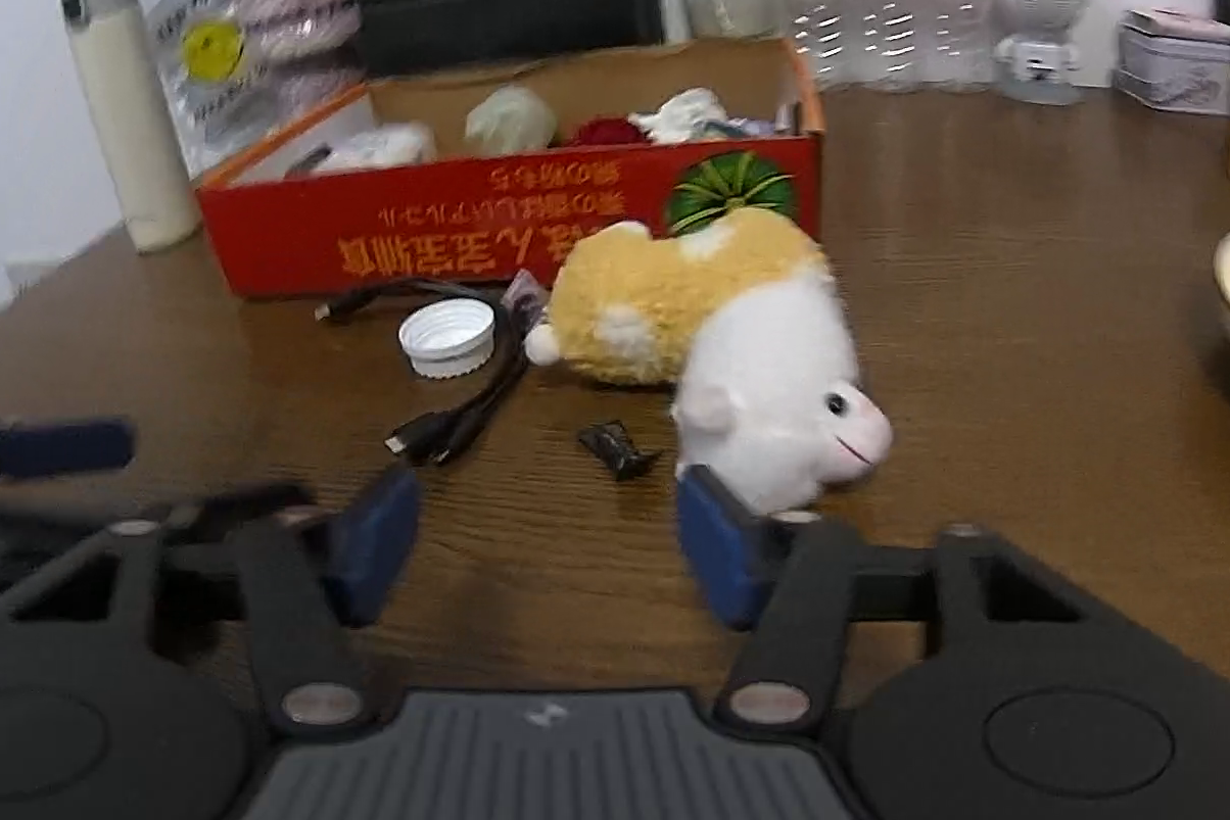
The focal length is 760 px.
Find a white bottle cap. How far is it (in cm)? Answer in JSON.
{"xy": [446, 337], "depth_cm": 31.1}
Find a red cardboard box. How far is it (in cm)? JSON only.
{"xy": [443, 238], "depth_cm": 36.0}
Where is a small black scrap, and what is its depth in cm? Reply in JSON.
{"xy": [618, 448], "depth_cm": 24.4}
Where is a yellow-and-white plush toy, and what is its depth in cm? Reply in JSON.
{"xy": [709, 332], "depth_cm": 23.5}
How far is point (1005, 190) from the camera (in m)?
0.383
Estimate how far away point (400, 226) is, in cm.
36.2
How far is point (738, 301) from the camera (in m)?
0.236
